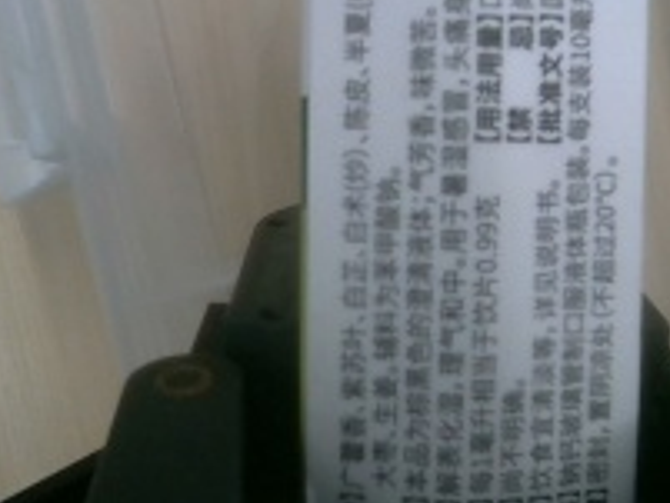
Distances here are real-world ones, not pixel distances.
Determine the distance from the point at [251, 168] to the point at [111, 91]. No need to be exact.
=> 0.05 m
Looking at this photo, what's the depth of the point at [251, 168]? No need to be exact.
=> 0.24 m
distance from camera to the point at [111, 91]? No need to be exact.
=> 0.23 m
I'm wondering how far the point at [571, 451] is from the point at [131, 154]. No need to be exact.
=> 0.19 m
i need the depth for the point at [571, 451]
No need to be exact.
=> 0.07 m
Is the point at [131, 154] located more distant from the camera compared to the point at [451, 331]?
=> yes
